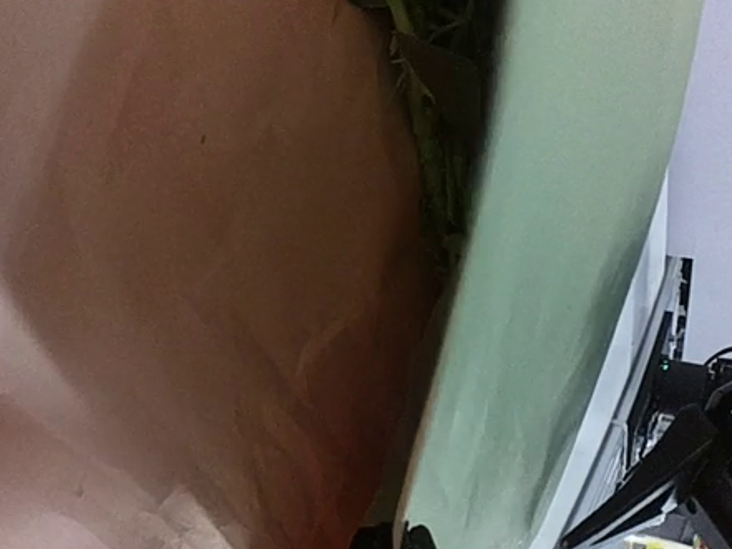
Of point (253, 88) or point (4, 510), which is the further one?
point (253, 88)

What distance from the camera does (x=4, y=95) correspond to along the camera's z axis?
6.8 centimetres

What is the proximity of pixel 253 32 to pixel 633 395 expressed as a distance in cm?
52.9

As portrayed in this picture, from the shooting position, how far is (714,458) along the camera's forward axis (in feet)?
0.69

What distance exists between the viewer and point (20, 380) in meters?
0.08

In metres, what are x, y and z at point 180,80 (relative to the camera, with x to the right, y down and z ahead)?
(-0.033, -0.034, 0.093)

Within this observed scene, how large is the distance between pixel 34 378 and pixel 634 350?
550 mm

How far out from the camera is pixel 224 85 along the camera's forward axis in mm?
100

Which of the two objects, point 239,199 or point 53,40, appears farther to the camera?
point 239,199

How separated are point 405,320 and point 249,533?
0.07m

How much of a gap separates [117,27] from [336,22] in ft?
0.18

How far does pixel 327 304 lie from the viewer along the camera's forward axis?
0.13m

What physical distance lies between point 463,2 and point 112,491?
0.14m

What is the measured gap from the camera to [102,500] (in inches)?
3.56

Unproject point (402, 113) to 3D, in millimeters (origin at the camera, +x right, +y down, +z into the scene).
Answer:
(9, -43, 145)

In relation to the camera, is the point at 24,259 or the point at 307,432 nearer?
the point at 24,259

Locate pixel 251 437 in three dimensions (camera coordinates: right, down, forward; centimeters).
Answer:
(-2.5, 3.6, 12.0)

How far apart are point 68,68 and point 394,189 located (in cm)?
9.0

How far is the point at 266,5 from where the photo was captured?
0.10 meters

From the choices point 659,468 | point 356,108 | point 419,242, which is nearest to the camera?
point 356,108

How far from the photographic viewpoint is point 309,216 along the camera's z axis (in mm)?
124

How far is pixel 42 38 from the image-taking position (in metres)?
0.07

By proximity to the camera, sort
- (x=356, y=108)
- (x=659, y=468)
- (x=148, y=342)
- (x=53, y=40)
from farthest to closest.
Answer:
(x=659, y=468) → (x=356, y=108) → (x=148, y=342) → (x=53, y=40)
